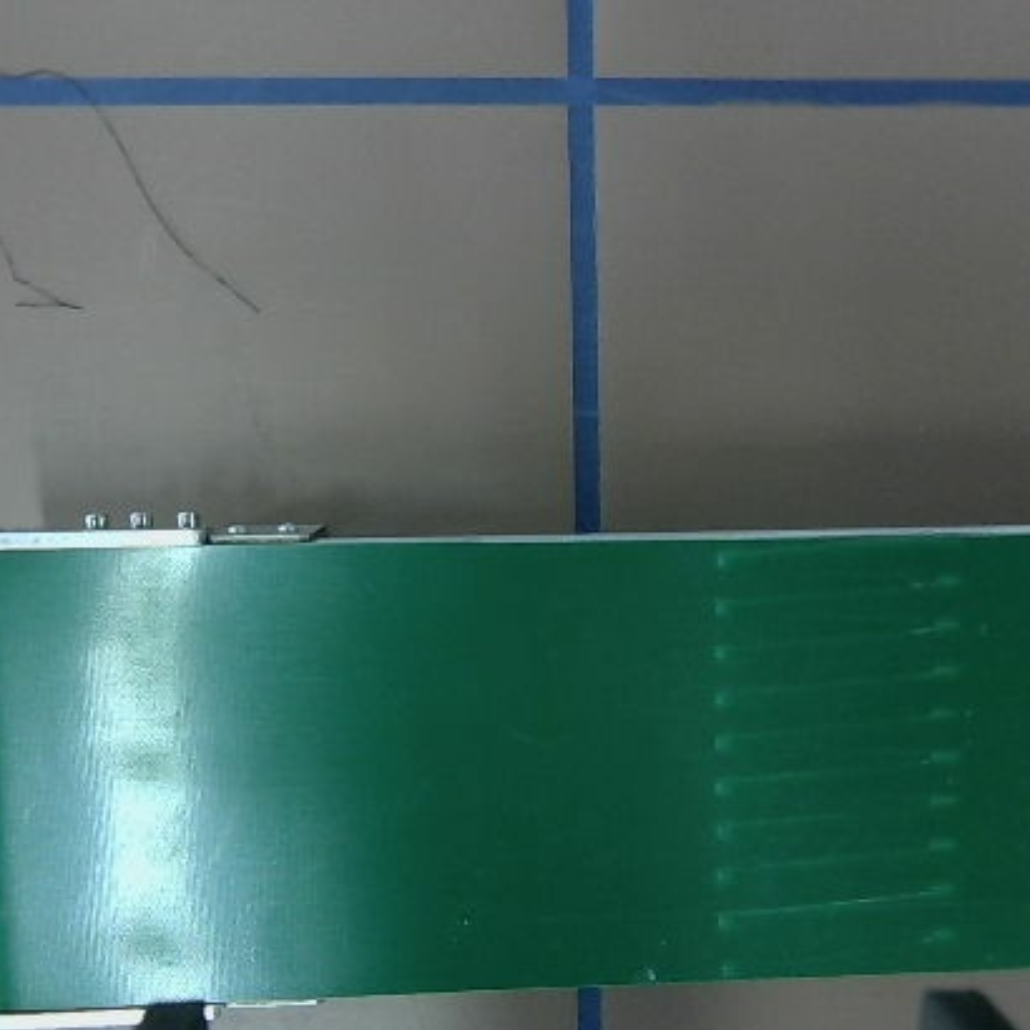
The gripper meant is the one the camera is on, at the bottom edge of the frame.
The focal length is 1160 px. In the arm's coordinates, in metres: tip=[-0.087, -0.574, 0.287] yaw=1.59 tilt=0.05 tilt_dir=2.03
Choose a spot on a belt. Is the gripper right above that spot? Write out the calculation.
Belt: at (533, 754)
Spot straight below the gripper: (470, 728)
Error right in the picture ≈ 0.021 m
Error up in the picture ≈ -0.009 m
Picture right, in the arm's axes = (cos(yaw), sin(yaw)) = (cos(1.59), sin(1.59)) = (-0.019, 1.000)
Picture up, in the arm's axes = (-sin(yaw), cos(yaw)) = (-1.000, -0.019)
Move = error right × picture right + error up × picture up = 0.021 × (-0.019, 1.000) + (-0.009) × (-1.000, -0.019) = (0.009, 0.021) m
Target = tip + move = (-0.087, -0.574) + (0.009, 0.021) = (-0.078, -0.553) m
Distance to move = √(0.009² + 0.021²) = 0.023 m
Lined up (within 0.02 m)? 0.023 ≥ 0.02, so no
